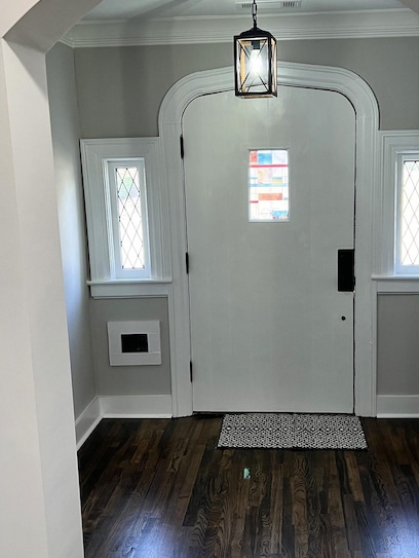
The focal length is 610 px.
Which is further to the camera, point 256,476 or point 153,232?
point 153,232

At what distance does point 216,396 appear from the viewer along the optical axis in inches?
155

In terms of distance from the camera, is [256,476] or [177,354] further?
[177,354]

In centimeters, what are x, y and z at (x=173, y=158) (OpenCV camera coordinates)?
(-22, -73, 368)

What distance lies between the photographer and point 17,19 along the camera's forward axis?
1.62 m

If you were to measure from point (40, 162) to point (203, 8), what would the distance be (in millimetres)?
1918

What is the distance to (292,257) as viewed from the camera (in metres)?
3.69

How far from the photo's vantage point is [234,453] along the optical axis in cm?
346

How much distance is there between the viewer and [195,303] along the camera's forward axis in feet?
12.6

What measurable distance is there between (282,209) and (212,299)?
2.36 feet

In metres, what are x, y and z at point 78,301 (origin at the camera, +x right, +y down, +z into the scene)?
(-0.79, 0.14, 3.75)

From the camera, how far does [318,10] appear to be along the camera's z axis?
3373 mm

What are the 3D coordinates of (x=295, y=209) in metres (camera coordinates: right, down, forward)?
(0.52, -0.43, 3.64)

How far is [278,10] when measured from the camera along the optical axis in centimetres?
337

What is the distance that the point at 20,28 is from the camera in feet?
5.45

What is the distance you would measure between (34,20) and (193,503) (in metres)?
2.25

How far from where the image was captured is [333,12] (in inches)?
134

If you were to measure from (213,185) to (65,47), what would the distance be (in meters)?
1.17

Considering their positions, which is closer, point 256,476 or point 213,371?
point 256,476

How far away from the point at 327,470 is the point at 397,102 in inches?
83.6

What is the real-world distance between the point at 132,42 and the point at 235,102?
705 mm
